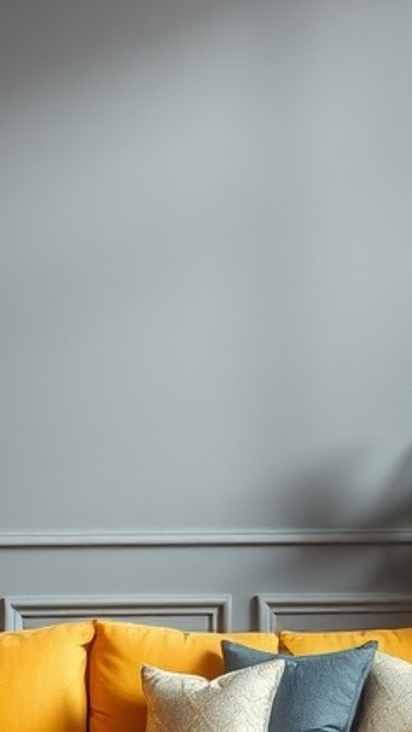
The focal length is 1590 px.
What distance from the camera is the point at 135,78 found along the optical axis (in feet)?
15.5

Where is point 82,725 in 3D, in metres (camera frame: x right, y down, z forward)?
(-0.32, 0.93, 4.02)

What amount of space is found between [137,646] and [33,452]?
76 centimetres

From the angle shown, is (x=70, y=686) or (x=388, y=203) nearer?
(x=70, y=686)

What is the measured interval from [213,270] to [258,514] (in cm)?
73

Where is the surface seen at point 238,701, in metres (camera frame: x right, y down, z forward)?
(0.08, 0.80, 3.74)

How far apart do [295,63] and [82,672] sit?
1.91 m

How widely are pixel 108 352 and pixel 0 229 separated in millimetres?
469

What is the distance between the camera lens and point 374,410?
469 centimetres

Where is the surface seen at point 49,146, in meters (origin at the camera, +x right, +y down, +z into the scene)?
(-0.45, -0.63, 4.67)

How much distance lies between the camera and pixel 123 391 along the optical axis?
462 cm

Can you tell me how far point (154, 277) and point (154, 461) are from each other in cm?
53

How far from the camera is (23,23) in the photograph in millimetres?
4698

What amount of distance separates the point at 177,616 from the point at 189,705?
83cm

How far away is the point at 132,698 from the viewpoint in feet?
13.2

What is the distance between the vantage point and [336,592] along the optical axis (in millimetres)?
4621

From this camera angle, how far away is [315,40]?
4.78 metres

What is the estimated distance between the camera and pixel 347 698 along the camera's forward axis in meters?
3.86

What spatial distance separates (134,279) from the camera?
4.65 meters
